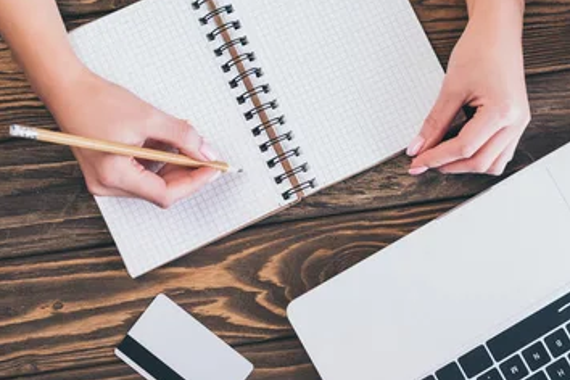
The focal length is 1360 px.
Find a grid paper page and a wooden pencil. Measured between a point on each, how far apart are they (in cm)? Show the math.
Grid paper page: at (194, 95), depth ~ 101.6 cm
Wooden pencil: at (111, 147), depth ~ 94.5 cm
Gap across the image ~ 6.6 cm
Depth gap = 101.6 - 94.5 = 7.1 cm
Straight-line distance = sqrt(gap across the image**2 + depth gap**2) = sqrt(6.6**2 + 7.1**2) = 9.7 cm
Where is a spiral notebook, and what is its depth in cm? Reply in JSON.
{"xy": [271, 79], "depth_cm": 101.7}
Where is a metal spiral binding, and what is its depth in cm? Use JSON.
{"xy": [245, 79], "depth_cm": 101.4}
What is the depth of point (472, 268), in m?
0.990
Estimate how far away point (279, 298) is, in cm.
100.6
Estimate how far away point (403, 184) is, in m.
1.017
